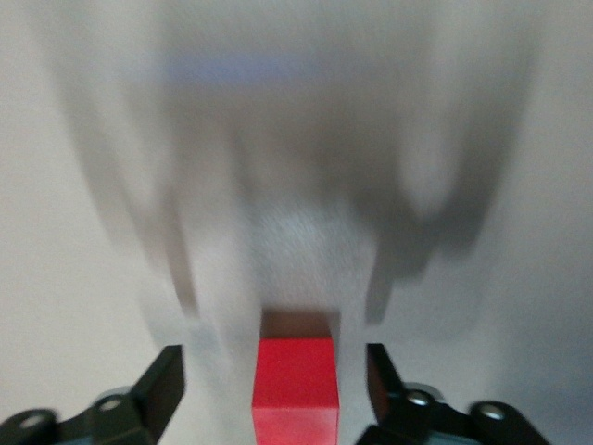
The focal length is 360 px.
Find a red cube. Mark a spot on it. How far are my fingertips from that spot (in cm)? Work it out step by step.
Where the fingertips would meet: at (275, 354), depth ≈ 16.4 cm
Red cube: at (295, 407), depth ≈ 13.5 cm
Forward = object depth - fingertip depth = 13.5 - 16.4 = -2.9 cm
Right of the fingertips ≈ 0.9 cm
Down from the fingertips ≈ 1.0 cm
Distance = sqrt(forward^2 + right^2 + down^2) = sqrt((-2.9)^2 + 0.9^2 + 1.0^2) = 3.2 cm
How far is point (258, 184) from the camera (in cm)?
13.0
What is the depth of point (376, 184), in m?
0.127
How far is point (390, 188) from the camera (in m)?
0.128
